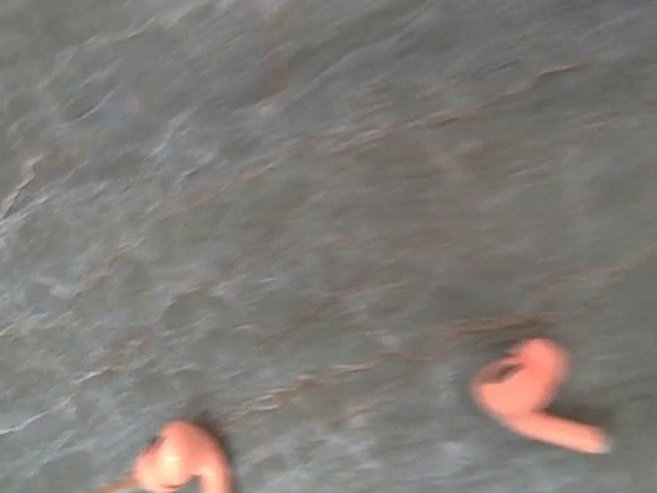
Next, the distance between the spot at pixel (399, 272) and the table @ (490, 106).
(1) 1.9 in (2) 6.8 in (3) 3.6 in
1
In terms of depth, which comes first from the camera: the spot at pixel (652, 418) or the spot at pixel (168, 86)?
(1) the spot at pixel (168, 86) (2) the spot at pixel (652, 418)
2
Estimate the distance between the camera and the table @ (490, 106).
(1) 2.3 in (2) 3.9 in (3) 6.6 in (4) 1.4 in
3
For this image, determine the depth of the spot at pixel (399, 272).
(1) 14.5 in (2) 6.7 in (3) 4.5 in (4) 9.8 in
2
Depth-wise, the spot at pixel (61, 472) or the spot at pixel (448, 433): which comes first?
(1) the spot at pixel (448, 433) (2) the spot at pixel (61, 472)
1
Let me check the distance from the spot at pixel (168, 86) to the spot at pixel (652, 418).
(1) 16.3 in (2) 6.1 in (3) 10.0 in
2
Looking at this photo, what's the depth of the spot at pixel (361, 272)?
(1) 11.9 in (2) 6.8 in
2
